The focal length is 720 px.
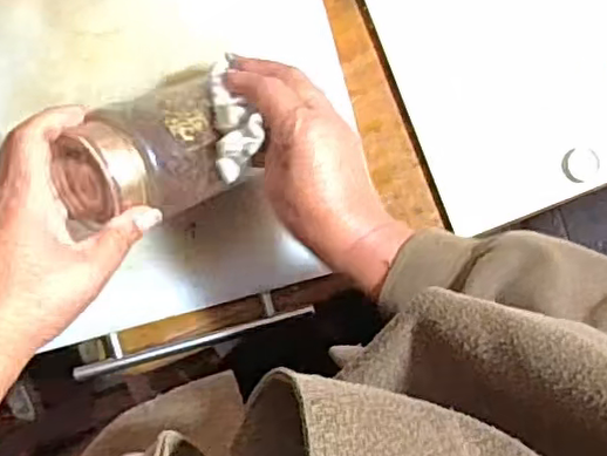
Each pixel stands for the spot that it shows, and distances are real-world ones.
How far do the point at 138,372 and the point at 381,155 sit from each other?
0.883ft

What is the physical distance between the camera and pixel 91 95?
611 millimetres

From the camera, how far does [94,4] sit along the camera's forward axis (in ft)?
2.01

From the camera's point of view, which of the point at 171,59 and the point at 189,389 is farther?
the point at 171,59

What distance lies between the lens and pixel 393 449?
232 millimetres

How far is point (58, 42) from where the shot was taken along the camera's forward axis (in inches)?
24.09

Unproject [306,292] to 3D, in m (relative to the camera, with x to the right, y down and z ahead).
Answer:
(0.005, 0.054, 0.610)

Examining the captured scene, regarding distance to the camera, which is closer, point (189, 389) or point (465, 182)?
point (189, 389)

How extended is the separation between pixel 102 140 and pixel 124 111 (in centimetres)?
3.8

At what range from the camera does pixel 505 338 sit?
25.6 centimetres

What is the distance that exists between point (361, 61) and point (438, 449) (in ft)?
1.42

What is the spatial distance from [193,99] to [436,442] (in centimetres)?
33.2

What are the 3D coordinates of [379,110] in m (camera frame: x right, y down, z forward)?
(0.066, -0.100, 0.610)

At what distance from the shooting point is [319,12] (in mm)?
615

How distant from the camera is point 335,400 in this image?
243 mm

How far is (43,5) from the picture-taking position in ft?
2.01

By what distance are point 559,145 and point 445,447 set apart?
416mm

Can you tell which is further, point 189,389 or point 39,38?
point 39,38

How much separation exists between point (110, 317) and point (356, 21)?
320mm

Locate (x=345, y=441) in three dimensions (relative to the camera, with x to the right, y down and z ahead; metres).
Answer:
(0.014, 0.068, 0.230)

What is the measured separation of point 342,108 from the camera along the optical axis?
0.61 metres
